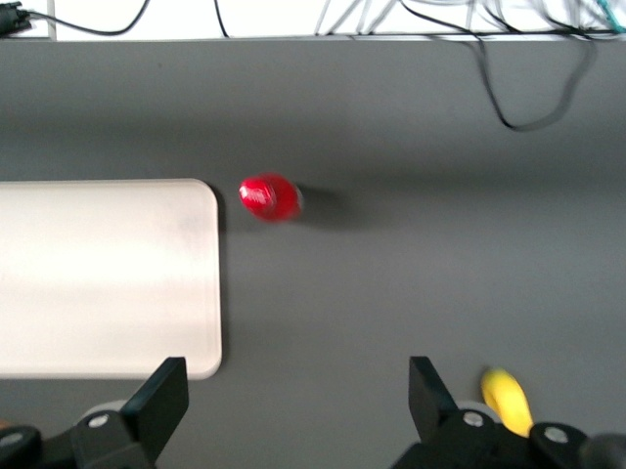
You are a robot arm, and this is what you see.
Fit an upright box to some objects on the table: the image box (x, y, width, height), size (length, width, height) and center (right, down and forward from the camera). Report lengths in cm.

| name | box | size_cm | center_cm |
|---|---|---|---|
| red ball | [239, 173, 62, 49] | [4.6, 4.4, 17.9] | [-3.7, -3.7, 42.0] |

